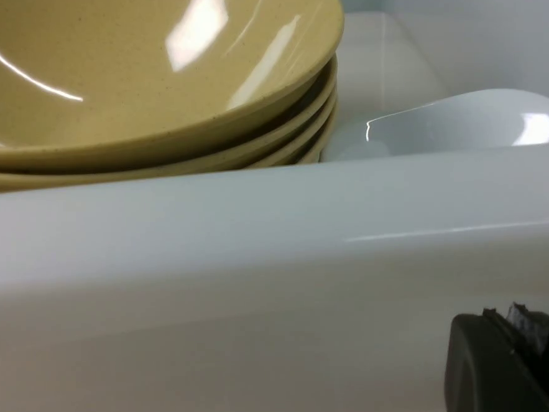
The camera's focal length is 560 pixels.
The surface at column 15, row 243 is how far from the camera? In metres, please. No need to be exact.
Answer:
0.11 metres
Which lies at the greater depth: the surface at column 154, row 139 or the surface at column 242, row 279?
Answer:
the surface at column 154, row 139
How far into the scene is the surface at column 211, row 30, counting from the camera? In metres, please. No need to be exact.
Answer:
0.34 metres
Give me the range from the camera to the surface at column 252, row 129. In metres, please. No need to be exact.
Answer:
0.21 metres
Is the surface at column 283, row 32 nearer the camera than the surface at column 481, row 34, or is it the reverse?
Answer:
the surface at column 283, row 32
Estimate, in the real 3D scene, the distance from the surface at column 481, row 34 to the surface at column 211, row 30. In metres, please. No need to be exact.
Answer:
0.19 metres
